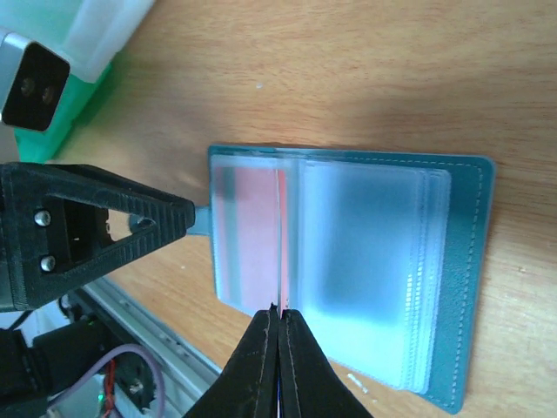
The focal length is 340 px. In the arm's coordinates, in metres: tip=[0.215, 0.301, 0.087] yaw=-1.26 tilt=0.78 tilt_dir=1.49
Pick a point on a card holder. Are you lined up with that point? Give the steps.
Card holder: at (351, 239)
Going straight down, the gripper lands at: (384, 266)
Error right in the picture ≈ -0.016 m
Error up in the picture ≈ 0.008 m
Picture right, in the arm's axes = (cos(yaw), sin(yaw)) = (cos(-1.26), sin(-1.26)) = (0.306, -0.952)
Picture up, in the arm's axes = (-sin(yaw), cos(yaw)) = (0.952, 0.306)
Move = error right × picture right + error up × picture up = -0.016 × (0.306, -0.952) + 0.008 × (0.952, 0.306) = (0.003, 0.018) m
New position = tip + move = (0.215, 0.301) + (0.003, 0.018) = (0.218, 0.319) m
Length of the move = √(0.003² + 0.018²) = 0.018 m
Lined up (within 0.02 m)? 0.018 < 0.02, so yes
